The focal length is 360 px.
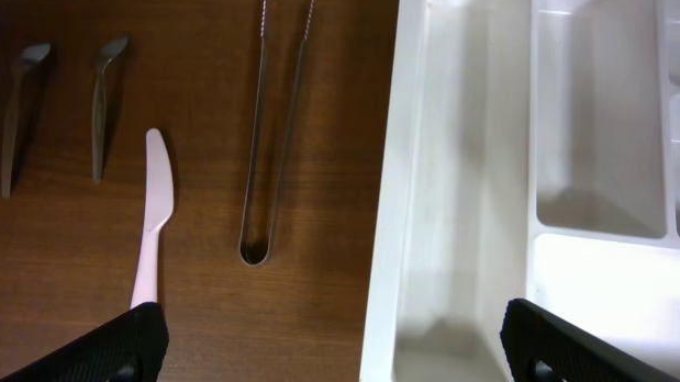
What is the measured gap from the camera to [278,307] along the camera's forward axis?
254 millimetres

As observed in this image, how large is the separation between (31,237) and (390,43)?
1.062ft

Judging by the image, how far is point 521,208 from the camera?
22.9 cm

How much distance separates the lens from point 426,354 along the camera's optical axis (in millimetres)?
242

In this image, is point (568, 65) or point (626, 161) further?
point (568, 65)

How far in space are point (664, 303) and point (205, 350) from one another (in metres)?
0.32

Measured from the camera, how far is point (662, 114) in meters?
0.23

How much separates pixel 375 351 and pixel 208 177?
17.7cm

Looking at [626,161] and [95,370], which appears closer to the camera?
[95,370]

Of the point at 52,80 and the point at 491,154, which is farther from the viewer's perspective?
the point at 52,80

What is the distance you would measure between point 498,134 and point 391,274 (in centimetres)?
14.6

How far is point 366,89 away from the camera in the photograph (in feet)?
0.95

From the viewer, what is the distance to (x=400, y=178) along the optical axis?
0.22 metres

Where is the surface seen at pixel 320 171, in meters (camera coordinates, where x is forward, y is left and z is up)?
(0.275, 0.015, 0.015)

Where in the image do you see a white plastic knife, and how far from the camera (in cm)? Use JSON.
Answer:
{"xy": [151, 225], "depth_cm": 26.8}

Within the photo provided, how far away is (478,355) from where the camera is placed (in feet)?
0.78

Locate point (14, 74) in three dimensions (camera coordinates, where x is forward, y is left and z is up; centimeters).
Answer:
(29.8, 27.6, 9.9)

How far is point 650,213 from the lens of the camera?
224 millimetres
